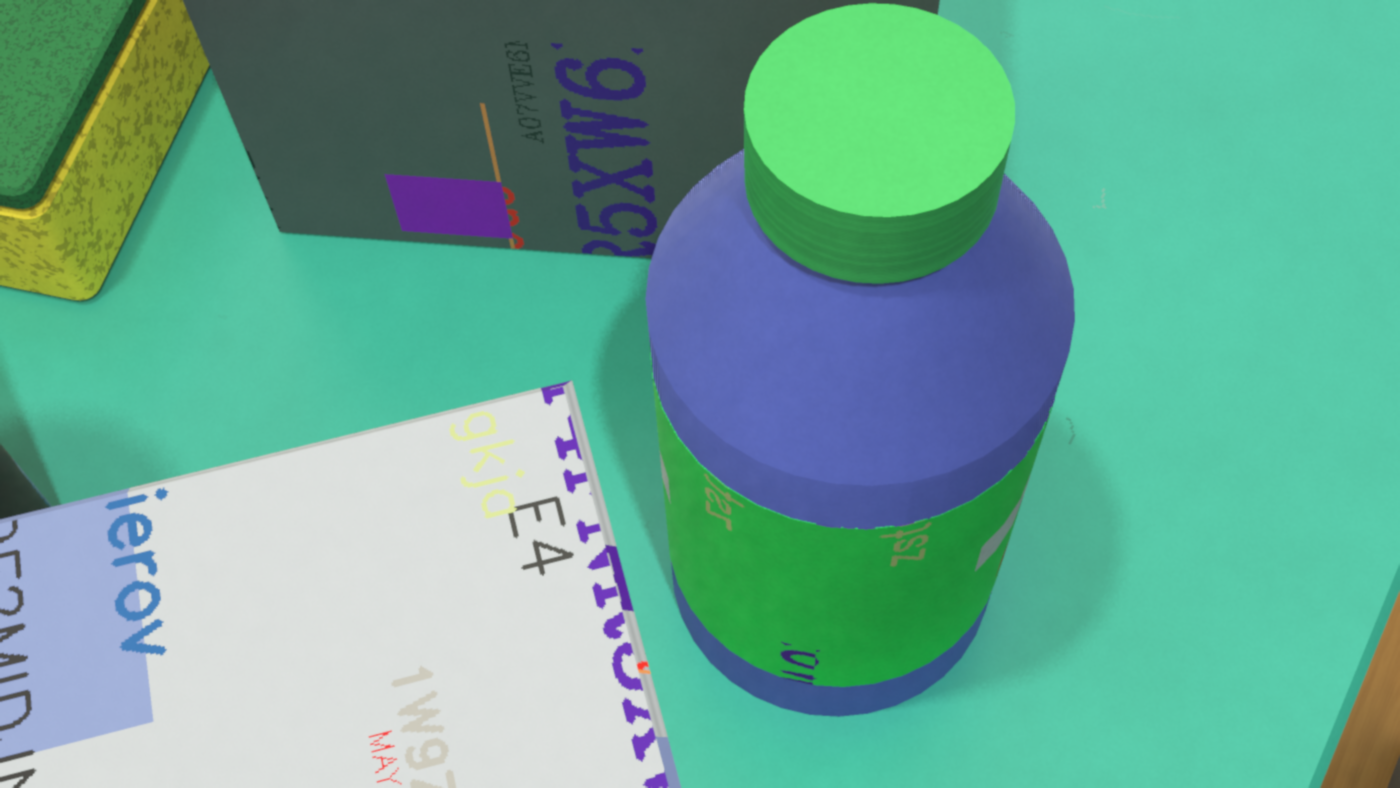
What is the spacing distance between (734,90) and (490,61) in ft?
0.134

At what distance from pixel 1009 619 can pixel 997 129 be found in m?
0.127

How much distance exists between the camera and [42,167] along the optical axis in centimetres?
29.9

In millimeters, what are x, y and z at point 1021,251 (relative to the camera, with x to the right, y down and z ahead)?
(39, -17, 207)

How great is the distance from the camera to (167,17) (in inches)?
13.11

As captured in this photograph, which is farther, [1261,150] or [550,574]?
[1261,150]

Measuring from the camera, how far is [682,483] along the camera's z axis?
0.237 meters

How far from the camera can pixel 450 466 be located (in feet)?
0.400

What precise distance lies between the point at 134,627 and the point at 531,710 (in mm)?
28

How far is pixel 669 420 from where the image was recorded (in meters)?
0.227

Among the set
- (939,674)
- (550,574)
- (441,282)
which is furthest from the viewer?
(441,282)

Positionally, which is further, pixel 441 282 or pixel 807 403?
pixel 441 282

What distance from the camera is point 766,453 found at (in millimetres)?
209

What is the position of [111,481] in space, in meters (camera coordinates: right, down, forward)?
(-0.107, 0.016, 0.309)

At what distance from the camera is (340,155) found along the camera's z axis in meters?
0.310

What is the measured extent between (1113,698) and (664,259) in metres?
0.120

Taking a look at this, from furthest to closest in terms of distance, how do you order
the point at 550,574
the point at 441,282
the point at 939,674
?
1. the point at 441,282
2. the point at 939,674
3. the point at 550,574

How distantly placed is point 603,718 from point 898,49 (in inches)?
4.10

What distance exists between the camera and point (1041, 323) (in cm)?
21.1

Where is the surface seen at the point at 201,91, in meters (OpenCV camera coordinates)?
(-0.104, -0.063, 0.354)

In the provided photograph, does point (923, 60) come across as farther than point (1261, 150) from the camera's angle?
No

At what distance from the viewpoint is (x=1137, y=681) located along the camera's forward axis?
286mm

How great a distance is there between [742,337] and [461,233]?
136 millimetres
